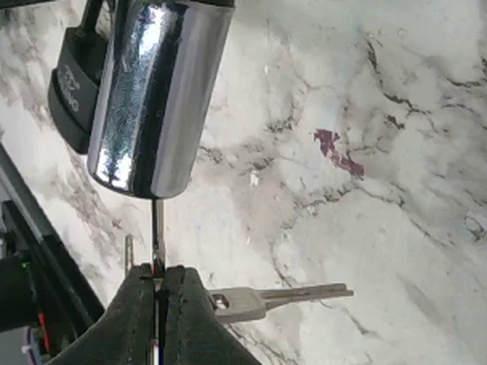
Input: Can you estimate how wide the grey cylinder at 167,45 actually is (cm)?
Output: 2.1 cm.
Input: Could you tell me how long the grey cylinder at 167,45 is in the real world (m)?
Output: 0.038 m.
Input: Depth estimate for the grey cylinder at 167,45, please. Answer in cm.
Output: 11.4 cm.
